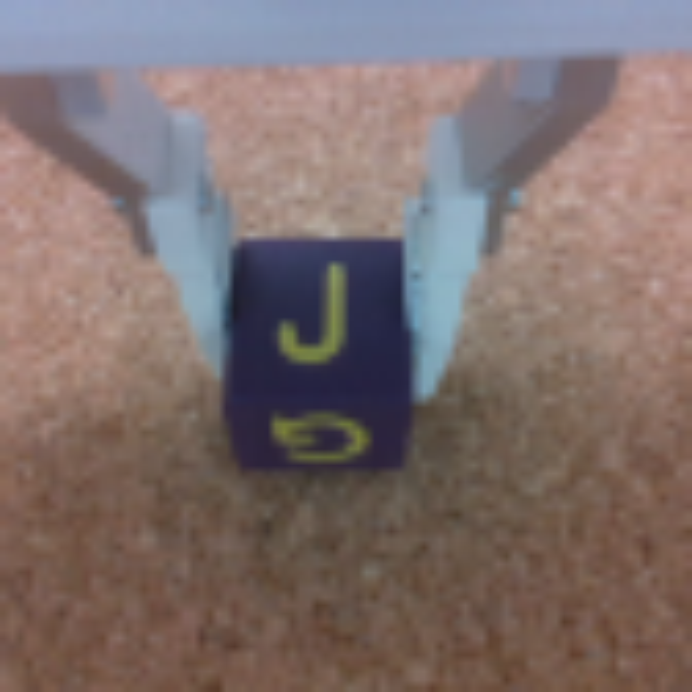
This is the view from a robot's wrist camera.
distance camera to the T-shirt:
T-shirt not visible
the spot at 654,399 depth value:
19.9 centimetres
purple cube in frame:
1
